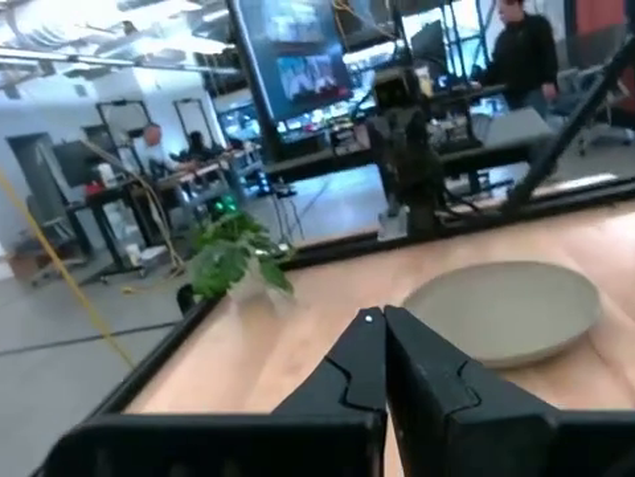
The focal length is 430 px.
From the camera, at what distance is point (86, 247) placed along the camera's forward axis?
15.362 ft

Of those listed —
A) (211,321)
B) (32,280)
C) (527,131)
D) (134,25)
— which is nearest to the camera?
(211,321)

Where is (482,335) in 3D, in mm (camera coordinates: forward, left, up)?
(411, -162, -95)

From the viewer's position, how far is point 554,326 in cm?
38.6

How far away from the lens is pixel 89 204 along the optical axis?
4.071 meters

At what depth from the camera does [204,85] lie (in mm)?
4908

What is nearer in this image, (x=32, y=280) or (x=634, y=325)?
(x=634, y=325)

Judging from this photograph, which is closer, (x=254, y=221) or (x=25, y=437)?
(x=254, y=221)

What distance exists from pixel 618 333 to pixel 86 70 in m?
5.458

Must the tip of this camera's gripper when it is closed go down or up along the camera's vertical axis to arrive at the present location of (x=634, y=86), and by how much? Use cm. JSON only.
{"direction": "up", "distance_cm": 23.9}

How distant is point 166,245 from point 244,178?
1.039 meters

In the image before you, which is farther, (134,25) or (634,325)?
(134,25)

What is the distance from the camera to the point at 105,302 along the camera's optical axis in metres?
3.711

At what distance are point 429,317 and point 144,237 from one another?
423.0cm

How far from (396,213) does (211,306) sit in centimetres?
36.5

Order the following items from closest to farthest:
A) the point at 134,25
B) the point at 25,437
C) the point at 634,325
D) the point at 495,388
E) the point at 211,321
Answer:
the point at 495,388, the point at 634,325, the point at 211,321, the point at 25,437, the point at 134,25

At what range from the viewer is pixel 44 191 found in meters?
4.652

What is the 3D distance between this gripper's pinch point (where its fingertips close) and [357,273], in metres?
0.567

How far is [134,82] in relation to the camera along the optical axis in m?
4.789

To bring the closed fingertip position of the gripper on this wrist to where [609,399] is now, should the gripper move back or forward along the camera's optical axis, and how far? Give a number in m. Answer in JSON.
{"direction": "forward", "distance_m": 0.187}

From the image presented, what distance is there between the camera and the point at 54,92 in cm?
467.0

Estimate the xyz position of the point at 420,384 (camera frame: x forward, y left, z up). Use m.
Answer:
(0.071, -0.017, -0.025)

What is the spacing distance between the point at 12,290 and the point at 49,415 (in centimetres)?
356.3

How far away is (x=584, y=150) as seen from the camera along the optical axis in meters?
3.682

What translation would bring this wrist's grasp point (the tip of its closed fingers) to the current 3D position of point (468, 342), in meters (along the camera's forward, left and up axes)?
(0.298, -0.132, -0.081)

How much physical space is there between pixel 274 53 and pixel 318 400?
1.281 meters

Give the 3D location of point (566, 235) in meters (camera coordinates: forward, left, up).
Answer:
(0.581, -0.350, 0.005)
